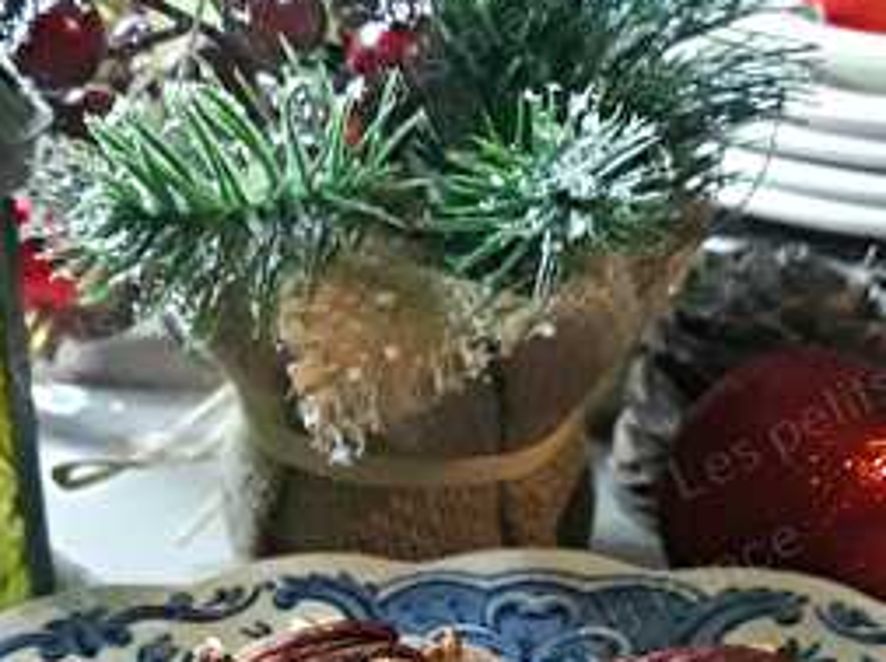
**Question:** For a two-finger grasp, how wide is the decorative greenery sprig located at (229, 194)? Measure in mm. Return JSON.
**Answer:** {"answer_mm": 40}

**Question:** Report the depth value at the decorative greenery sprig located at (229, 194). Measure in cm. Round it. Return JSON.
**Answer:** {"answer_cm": 55}

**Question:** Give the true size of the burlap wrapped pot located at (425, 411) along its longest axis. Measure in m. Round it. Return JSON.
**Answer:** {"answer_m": 0.09}

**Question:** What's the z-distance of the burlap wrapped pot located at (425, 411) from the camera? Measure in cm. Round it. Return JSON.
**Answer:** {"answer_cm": 58}

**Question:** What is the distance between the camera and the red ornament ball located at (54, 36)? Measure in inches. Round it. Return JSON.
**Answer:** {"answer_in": 22}

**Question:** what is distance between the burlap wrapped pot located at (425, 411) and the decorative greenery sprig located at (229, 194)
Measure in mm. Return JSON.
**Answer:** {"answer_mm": 60}

